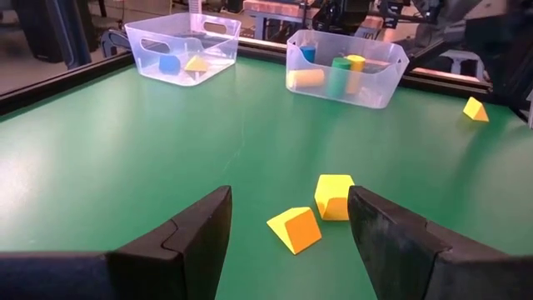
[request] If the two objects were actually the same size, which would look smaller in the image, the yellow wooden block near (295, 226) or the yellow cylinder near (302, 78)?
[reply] The yellow cylinder.
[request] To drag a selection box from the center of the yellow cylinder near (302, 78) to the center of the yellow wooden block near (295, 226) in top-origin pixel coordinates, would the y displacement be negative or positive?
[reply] Positive.
